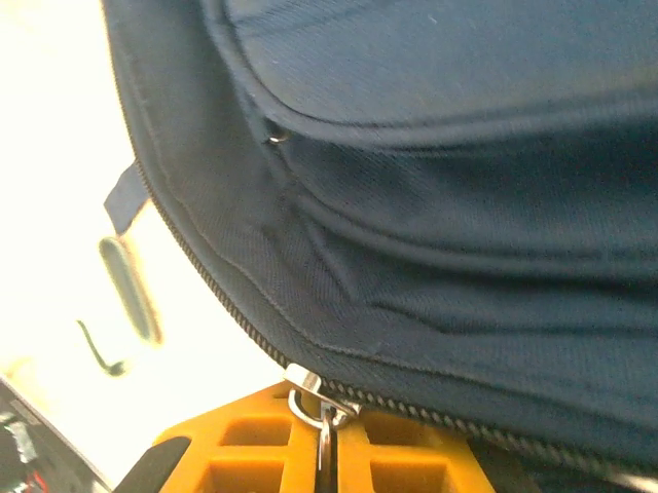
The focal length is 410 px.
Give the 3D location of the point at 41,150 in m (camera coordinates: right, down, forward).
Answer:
(-0.209, -0.069, 0.294)

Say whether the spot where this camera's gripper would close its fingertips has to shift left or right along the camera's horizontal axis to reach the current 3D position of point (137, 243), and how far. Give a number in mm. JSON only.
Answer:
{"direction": "left", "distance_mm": 118}

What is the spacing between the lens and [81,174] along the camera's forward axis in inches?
10.67

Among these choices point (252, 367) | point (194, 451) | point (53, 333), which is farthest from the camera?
point (53, 333)

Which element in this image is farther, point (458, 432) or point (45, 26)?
point (45, 26)

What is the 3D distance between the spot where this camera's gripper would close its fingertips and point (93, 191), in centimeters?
24.3

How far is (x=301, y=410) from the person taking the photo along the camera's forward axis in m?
0.071

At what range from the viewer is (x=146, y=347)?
25.6 centimetres

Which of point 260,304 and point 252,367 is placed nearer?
point 260,304

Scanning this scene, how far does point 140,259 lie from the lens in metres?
0.251

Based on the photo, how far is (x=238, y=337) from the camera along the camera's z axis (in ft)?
0.710

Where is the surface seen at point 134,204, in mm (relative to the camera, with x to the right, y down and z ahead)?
(-118, -24, 246)

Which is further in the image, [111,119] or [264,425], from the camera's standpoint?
[111,119]

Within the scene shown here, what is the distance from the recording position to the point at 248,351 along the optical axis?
21.4 cm

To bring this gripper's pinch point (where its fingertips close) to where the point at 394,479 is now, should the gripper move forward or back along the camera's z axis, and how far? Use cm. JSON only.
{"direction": "back", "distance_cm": 3.3}

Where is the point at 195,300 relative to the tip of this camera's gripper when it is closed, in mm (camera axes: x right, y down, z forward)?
(-75, -2, 136)

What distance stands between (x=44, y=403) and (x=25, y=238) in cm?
14.6

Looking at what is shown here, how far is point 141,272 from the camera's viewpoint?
25.2cm

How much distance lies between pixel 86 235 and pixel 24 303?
0.127 meters

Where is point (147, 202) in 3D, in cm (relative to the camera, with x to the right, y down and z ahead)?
(-10.6, -2.4, 23.9)

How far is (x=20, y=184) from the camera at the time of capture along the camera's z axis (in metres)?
0.318

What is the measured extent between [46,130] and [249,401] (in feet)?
0.988

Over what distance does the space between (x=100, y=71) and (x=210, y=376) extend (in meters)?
0.196

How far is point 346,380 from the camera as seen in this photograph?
0.217ft

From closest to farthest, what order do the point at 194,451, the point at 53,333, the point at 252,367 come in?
1. the point at 194,451
2. the point at 252,367
3. the point at 53,333

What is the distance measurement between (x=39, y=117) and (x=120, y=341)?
0.575 ft

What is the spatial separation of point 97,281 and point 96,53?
5.83 inches
